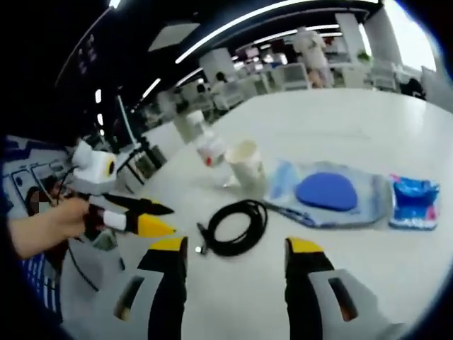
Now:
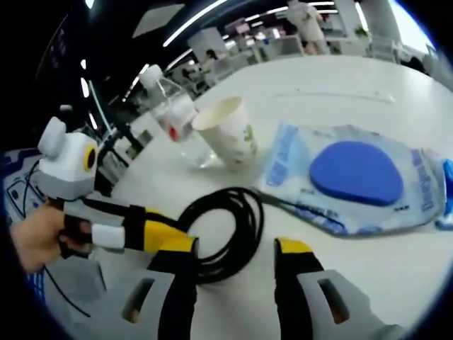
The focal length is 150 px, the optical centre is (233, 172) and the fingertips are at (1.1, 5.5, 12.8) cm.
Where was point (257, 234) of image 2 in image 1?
[263, 226]
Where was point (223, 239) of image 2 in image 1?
[241, 230]
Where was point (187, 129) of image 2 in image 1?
[219, 159]
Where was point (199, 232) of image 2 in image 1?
[224, 227]
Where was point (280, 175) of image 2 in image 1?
[278, 192]
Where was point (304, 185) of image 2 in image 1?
[291, 198]
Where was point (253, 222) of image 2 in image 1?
[261, 219]
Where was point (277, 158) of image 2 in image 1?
[276, 182]
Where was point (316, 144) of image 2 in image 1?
[301, 174]
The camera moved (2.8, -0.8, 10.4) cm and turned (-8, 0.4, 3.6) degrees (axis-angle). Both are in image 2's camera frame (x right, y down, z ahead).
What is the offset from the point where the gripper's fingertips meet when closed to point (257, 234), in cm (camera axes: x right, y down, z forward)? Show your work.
Same point in image 1: (263, 226)
Lens distortion: small
Without the rotation = (263, 226) rotated by (8, -0.4, -3.6) degrees = (263, 201)
Disparity in y = 201 - 234 = -33 px
Pixels from centre = 201 - 172 = 29 px
Depth = (focal length * move down - pixels from centre * move ahead) / disparity = (150 * (-0.8) - 29 * 10.4) / (-33) = (-120 - 301.6) / (-33) = -421.6 / (-33) = 12.8 cm
Right of the camera ≈ 2.2 cm
Down from the camera ≈ 5.7 cm
Offset = (right, down, depth) - fingertips = (2.2, 5.7, 12.8) - (1.1, 5.5, 12.8) = (1.1, 0.2, 0.0) cm
Is that point where the fingertips would close? yes
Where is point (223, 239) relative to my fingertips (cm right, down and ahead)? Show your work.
Same point in image 1: (241, 230)
Lens distortion: small
Without the rotation = (241, 230) rotated by (8, -0.4, -3.6) degrees = (242, 206)
Disparity in y = 206 - 239 = -33 px
Pixels from centre = 206 - 172 = 34 px
Depth = (focal length * move down - pixels from centre * move ahead) / disparity = (150 * (-0.8) - 34 * 10.4) / (-33) = (-120 - 353.6) / (-33) = -473.6 / (-33) = 14.4 cm
Right of the camera ≈ -1.1 cm
Down from the camera ≈ 6.9 cm
Offset = (right, down, depth) - fingertips = (-1.1, 6.9, 14.4) - (1.1, 5.5, 12.8) = (-2.2, 1.4, 1.6) cm
Is that point where the fingertips would close? no
